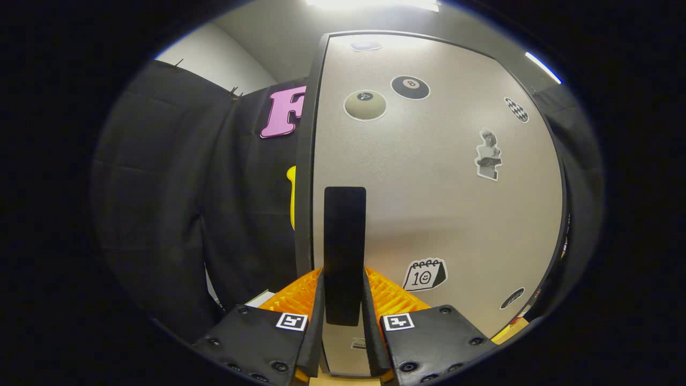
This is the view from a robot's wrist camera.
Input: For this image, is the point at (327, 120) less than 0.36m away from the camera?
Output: yes
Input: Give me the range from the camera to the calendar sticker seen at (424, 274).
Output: 0.137m
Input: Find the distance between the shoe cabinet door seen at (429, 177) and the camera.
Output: 0.138m
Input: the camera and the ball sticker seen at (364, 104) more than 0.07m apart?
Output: yes
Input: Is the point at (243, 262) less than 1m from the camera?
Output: yes
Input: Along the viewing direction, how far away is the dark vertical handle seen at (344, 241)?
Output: 0.119m
